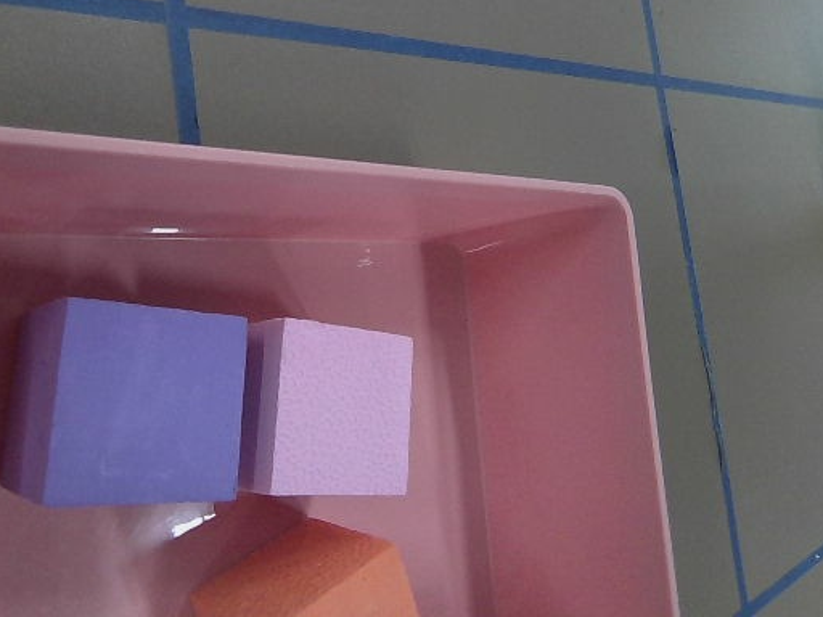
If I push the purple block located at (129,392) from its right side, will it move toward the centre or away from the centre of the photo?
away from the centre
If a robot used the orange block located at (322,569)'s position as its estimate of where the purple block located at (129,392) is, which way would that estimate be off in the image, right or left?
right
